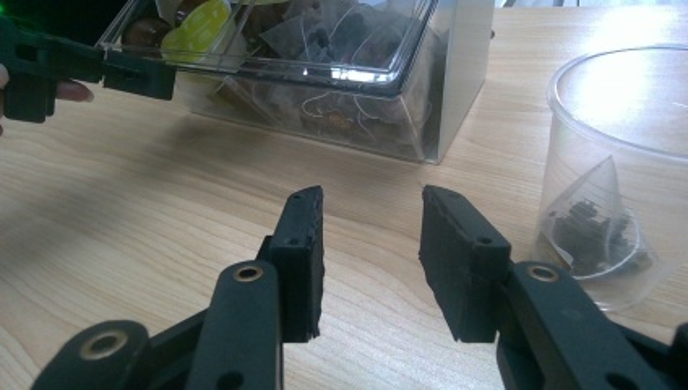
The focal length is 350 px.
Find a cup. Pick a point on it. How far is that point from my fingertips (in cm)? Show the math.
Where the fingertips would meet: at (371, 215), depth ≈ 11.2 cm
Cup: at (612, 215), depth ≈ 12.1 cm
Ahead = object depth − fingertip depth = 12.1 − 11.2 = 0.9 cm
Right of the fingertips ≈ 8.5 cm
Down from the fingertips ≈ 0.1 cm
Distance = √(ahead² + right² + down²) = √(0.9² + 8.5² + 0.1²) = 8.5 cm
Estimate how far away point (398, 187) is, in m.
0.233
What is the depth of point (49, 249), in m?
0.247
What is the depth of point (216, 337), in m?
0.054
